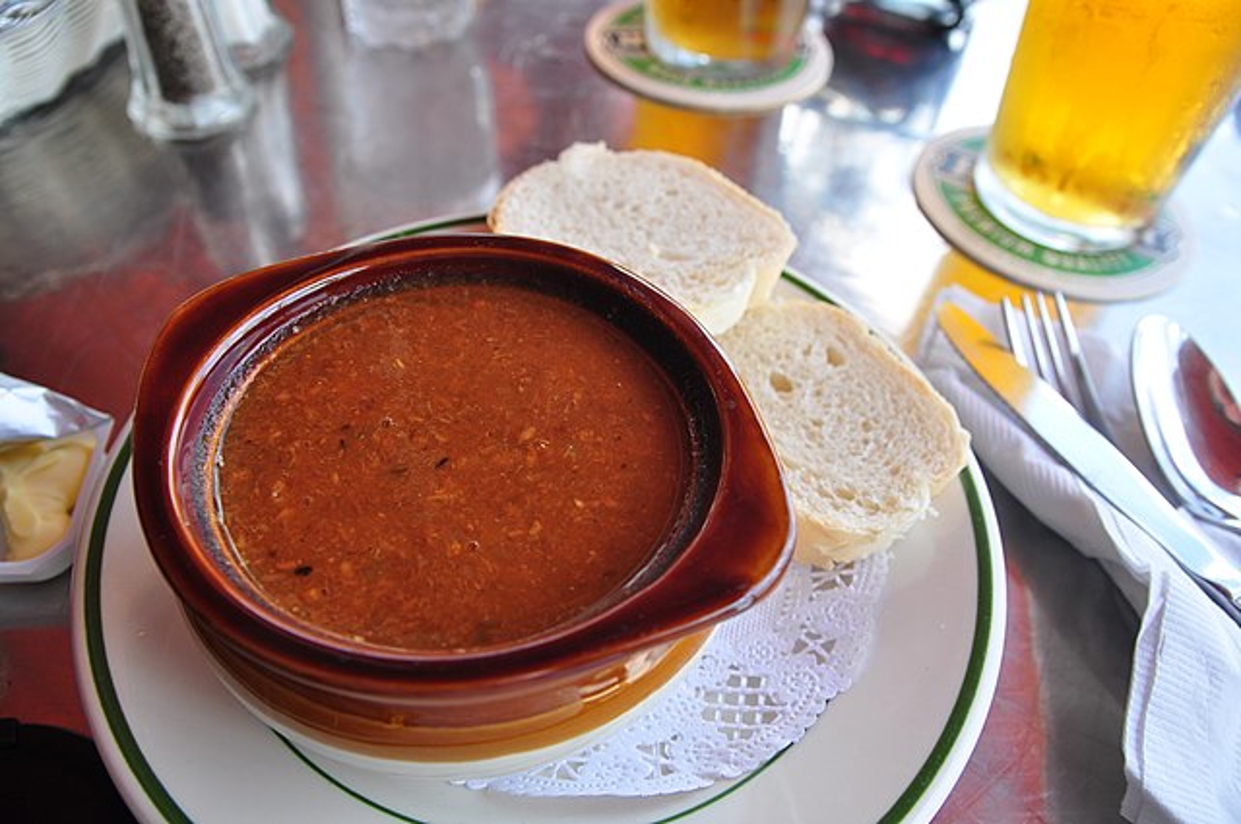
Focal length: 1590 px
Operator: Between the paper coaster at (1028, 254) and the orange-red soup, which is nearer the lens? Tell me briefly.
Robot: Looks like the orange-red soup.
Operator: Measure the straight-line distance from the white lace doily at (733, 693) to the crusty bread slice at (654, 225). Use centimetres. Tell me briefly.
Robot: Around 15.7 cm.
Operator: How far away from the viewer does the white lace doily sit? Use centimetres. Tell me briefly.
Robot: Looks like 36.3 cm.
Operator: Checking: how far is the brown ceramic soup bowl from my camera right now? Use centimetres. Tell me briefly.
Robot: The depth is 33.8 cm.
